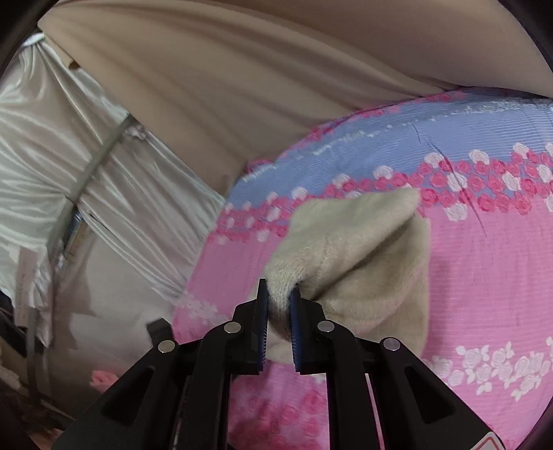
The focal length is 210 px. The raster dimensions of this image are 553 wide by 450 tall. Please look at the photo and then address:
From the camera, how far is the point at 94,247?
0.418m

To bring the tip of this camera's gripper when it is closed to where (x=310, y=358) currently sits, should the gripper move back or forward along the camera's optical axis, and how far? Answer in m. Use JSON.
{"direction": "back", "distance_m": 0.067}

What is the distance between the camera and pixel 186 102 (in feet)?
1.608

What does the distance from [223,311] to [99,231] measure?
0.399 meters

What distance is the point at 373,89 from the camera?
39.3cm

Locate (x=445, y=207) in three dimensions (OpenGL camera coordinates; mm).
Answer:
(241, 35, -240)

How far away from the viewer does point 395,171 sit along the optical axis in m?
0.329

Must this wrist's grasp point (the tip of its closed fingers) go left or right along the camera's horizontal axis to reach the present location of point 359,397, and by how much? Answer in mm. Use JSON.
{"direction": "right", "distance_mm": 20}

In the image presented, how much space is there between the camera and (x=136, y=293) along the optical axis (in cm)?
50.5

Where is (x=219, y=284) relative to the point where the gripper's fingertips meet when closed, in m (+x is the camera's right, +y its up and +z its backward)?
(-0.145, -0.092, -0.373)

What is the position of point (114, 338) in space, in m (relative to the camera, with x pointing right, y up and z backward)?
(-0.479, -0.312, -0.430)

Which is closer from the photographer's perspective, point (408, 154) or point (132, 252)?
point (408, 154)

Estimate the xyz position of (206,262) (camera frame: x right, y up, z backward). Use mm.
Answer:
(-210, -90, -599)

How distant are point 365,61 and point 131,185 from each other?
26.37 inches

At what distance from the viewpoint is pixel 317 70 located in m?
0.384

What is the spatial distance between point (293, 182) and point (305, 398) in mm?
446

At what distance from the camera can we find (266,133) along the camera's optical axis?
1.989ft

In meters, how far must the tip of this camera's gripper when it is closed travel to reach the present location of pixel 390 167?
0.330

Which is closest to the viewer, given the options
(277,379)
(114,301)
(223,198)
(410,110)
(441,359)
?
(441,359)

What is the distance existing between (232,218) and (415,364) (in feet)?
2.002

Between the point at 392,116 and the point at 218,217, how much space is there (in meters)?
0.588

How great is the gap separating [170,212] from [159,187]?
8.5 centimetres

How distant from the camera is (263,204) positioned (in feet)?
1.794

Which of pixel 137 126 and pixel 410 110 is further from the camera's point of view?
pixel 137 126

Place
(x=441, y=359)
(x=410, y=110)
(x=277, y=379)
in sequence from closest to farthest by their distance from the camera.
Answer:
(x=441, y=359) < (x=277, y=379) < (x=410, y=110)

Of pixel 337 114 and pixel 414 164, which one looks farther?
pixel 337 114

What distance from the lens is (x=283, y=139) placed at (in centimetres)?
62.8
